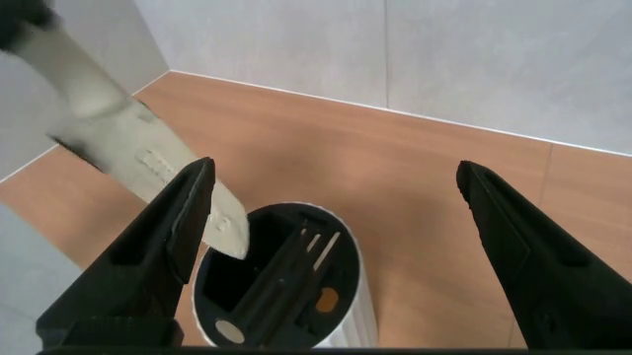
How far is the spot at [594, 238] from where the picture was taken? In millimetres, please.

431 millimetres

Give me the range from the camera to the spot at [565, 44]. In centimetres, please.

44.5 centimetres

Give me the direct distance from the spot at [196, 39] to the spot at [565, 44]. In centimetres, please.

85.4 centimetres

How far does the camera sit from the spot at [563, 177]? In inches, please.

19.7 inches

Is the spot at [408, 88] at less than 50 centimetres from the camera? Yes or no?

no

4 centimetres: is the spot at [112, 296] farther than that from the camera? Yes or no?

yes

